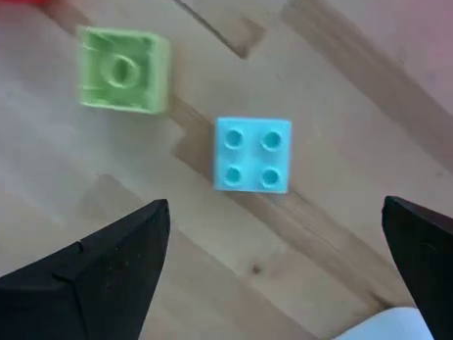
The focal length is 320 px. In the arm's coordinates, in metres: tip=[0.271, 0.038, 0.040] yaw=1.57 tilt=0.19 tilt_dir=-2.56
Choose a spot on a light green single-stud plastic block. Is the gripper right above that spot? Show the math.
Light green single-stud plastic block: at (122, 69)
Going straight down, the gripper lands at: (285, 189)
Gap right in the picture: about -0.069 m
Gap up in the picture: about 0.050 m
Picture right, in the arm's axes = (cos(yaw), sin(yaw)) = (cos(1.57), sin(1.57)) = (0.001, 1.000)
Picture up, in the arm's axes = (-sin(yaw), cos(yaw)) = (-1.000, 0.001)
Move = gap right * picture right + gap up * picture up = -0.069 * (0.001, 1.000) + 0.050 * (-1.000, 0.001) = (-0.050, -0.069) m
Target = tip + move = (0.271, 0.038) + (-0.050, -0.069) = (0.221, -0.031) m
Length of the move = sqrt((-0.050)^2 + (-0.069)^2) = 0.085 m
Lined up (within 0.02 m)? 0.085 >= 0.02, so no
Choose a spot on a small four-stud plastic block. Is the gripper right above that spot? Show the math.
Small four-stud plastic block: at (250, 155)
Going straight down, the gripper lands at: (285, 189)
Gap right in the picture: about -0.015 m
Gap up in the picture: about 0.015 m
Picture right, in the arm's axes = (cos(yaw), sin(yaw)) = (cos(1.57), sin(1.57)) = (0.001, 1.000)
Picture up, in the arm's axes = (-sin(yaw), cos(yaw)) = (-1.000, 0.001)
Move = gap right * picture right + gap up * picture up = -0.015 * (0.001, 1.000) + 0.015 * (-1.000, 0.001) = (-0.015, -0.015) m
Target = tip + move = (0.271, 0.038) + (-0.015, -0.015) = (0.256, 0.023) m
Length of the move = sqrt((-0.015)^2 + (-0.015)^2) = 0.021 m
Lined up (within 0.02 m)? 0.021 >= 0.02, so no
